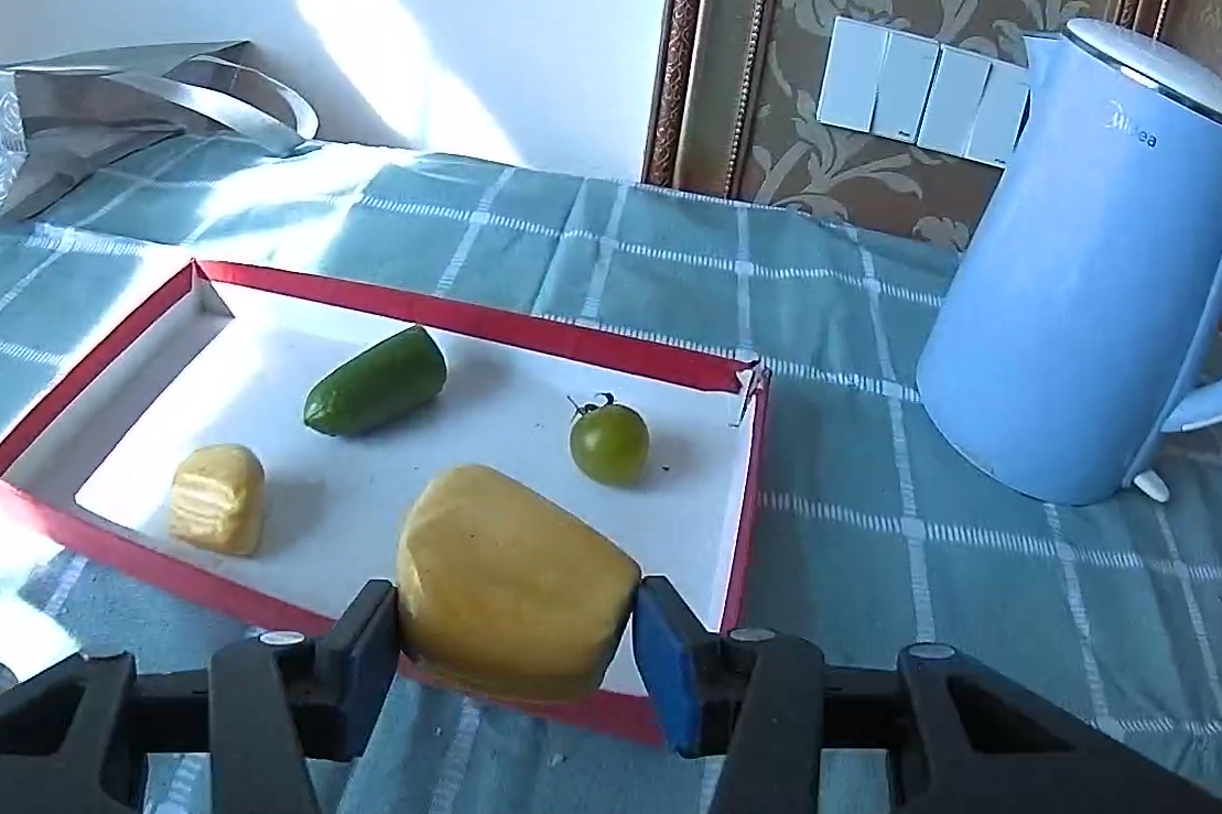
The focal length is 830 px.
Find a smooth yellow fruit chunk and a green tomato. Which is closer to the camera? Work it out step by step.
Smooth yellow fruit chunk: pixel (514, 594), depth: about 13.5 cm
Green tomato: pixel (612, 440), depth: about 35.0 cm
Depths: 13.5 < 35.0
Closer: smooth yellow fruit chunk
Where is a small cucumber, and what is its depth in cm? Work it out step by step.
Location: (398, 376)
Opposite edges: (304, 422), (441, 354)
Size in the image = sqrt((441 - 304)^2 + (422 - 354)^2) = 153 px
Physical size: about 7.0 cm
Depth = focal length * physical size / size in the image = 830 * 7.0 / 153 = 38.0 cm
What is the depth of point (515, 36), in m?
0.699
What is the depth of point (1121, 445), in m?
0.346
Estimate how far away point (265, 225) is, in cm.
52.6
